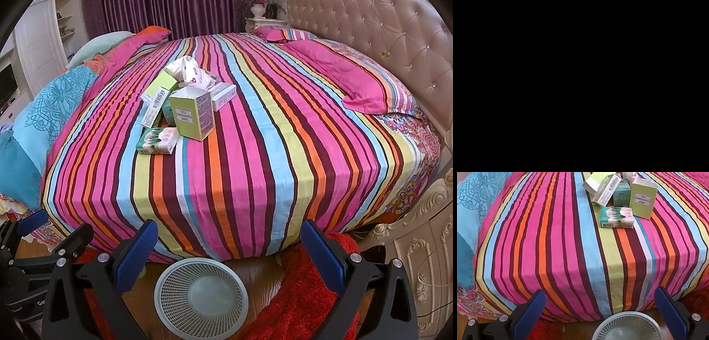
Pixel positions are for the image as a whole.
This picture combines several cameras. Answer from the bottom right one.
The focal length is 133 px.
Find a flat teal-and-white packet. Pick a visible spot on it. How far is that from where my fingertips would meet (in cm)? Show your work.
Where the fingertips would meet: at (599, 289), depth ≈ 13.1 cm
Flat teal-and-white packet: at (617, 218), depth ≈ 26.4 cm
Forward = object depth − fingertip depth = 26.4 − 13.1 = 13.3 cm
Right of the fingertips ≈ 3.6 cm
Down from the fingertips ≈ -11.0 cm
Straight-line distance = √(forward² + right² + down²) = √(13.3² + 3.6² + (-11.0)²) = 17.6 cm
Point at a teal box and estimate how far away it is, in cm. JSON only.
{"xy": [621, 195], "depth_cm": 30.2}
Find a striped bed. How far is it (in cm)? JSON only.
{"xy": [556, 243], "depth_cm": 26.8}
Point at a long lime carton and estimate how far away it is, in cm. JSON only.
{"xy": [600, 176], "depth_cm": 31.3}
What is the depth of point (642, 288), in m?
0.300
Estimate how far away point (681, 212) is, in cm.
31.9
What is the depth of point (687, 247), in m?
0.258
